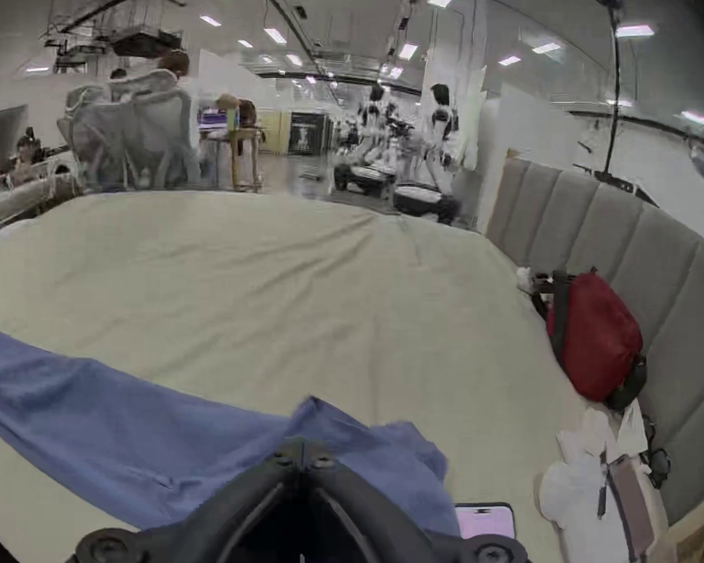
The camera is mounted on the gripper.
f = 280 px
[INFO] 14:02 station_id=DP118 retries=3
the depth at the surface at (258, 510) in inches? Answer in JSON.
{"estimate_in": 1.9}
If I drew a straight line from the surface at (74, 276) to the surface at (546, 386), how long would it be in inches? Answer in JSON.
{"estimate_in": 34.6}
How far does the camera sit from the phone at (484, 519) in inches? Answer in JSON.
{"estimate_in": 6.8}
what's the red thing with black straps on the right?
A bag
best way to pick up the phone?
Grip gently by the edges, don't press the screen
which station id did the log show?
The station id was DP118.
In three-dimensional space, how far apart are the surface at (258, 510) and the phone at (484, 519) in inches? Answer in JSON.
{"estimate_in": 9.9}
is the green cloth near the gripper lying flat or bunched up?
It's blue, not green, and partly bunched up
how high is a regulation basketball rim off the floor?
10 feet, about 3.05 m
